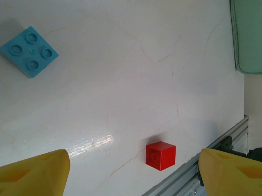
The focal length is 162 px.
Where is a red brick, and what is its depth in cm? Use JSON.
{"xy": [160, 155], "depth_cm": 24.2}
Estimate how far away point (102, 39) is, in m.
0.20
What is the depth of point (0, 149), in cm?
14.2
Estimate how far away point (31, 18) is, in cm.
15.2
